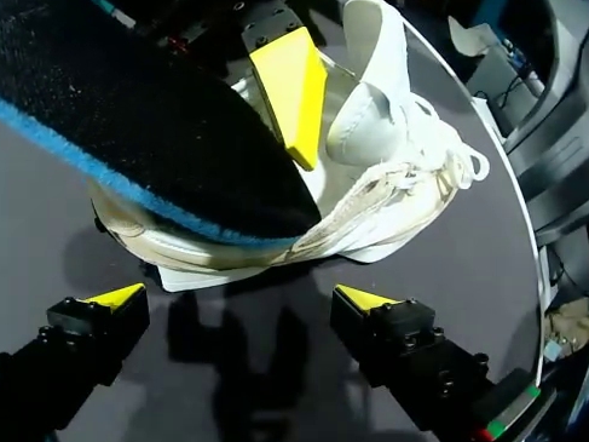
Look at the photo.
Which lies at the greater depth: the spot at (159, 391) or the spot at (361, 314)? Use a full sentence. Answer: Of the spot at (159, 391) and the spot at (361, 314), the more distant from the viewpoint is the spot at (159, 391).
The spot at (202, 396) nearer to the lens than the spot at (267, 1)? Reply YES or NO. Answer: NO
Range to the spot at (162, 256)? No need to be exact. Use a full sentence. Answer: The spot at (162, 256) has a depth from the camera of 4 in.
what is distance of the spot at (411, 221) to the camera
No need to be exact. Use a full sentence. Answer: Along the camera's viewing axis, the spot at (411, 221) is 6 in out.
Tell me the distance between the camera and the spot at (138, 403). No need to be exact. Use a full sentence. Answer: In camera coordinates, the spot at (138, 403) has a depth of 5 in.
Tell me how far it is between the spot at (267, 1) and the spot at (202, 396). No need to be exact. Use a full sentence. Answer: Between the spot at (267, 1) and the spot at (202, 396), the distance is 10 in.
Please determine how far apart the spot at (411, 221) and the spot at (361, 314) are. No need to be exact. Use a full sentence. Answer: The distance separating the spot at (411, 221) and the spot at (361, 314) is roughly 4 in.
